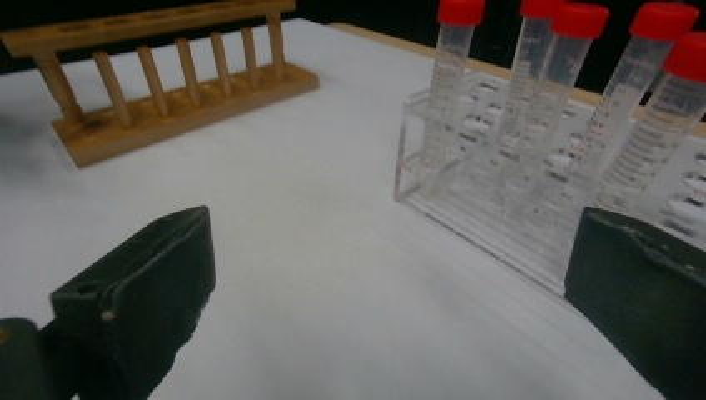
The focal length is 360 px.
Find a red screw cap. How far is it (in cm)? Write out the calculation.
Location: (685, 62)
Endpoints: (684, 35), (684, 77)
Apparent span = 77 - 35 = 42 px
Physical span ≈ 1.4 cm
Depth = focal length * physical span / apparent span = 360 * 1.4 / 42 = 12.0 cm
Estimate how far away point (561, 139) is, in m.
0.186
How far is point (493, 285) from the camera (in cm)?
19.7
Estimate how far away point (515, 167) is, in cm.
17.7
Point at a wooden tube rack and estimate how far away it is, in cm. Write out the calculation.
Location: (104, 132)
Endpoints: (54, 96), (280, 29)
Apparent span = sqrt((280 - 54)^2 + (96 - 29)^2) = 236 px
Physical span ≈ 19.9 cm
Depth = focal length * physical span / apparent span = 360 * 19.9 / 236 = 30.4 cm
